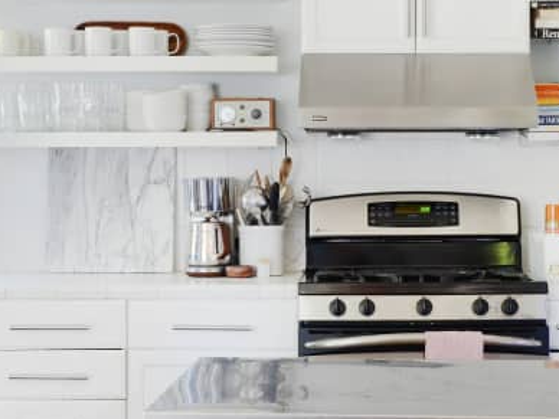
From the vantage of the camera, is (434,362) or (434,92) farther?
(434,92)

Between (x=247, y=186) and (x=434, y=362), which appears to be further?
(x=247, y=186)

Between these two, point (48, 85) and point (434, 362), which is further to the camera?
point (48, 85)

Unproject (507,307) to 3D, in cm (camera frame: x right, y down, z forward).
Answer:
(81, 35, 373)

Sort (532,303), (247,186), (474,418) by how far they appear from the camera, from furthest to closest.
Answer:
(247,186) → (532,303) → (474,418)

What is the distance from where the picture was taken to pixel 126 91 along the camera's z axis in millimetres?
4483

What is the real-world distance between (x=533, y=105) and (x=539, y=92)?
12.7 inches

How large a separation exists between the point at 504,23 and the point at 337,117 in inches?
29.3

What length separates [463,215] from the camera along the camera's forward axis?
4.34 metres

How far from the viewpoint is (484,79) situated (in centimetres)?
393

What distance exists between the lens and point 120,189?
4.48 metres

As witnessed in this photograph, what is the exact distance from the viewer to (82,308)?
3845mm

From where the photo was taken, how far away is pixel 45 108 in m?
4.26

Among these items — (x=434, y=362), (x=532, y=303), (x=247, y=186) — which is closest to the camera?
(x=434, y=362)

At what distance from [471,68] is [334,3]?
0.57 metres

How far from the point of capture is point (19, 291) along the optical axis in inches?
152

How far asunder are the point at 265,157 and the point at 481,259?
994 millimetres

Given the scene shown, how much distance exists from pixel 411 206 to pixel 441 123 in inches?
20.6

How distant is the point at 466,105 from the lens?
3867 mm

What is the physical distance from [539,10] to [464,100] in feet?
1.81

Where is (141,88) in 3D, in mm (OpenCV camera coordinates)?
(-579, -511, 4503)

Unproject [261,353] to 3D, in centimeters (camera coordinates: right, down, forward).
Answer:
(-6, 52, 382)

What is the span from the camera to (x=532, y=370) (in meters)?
2.12
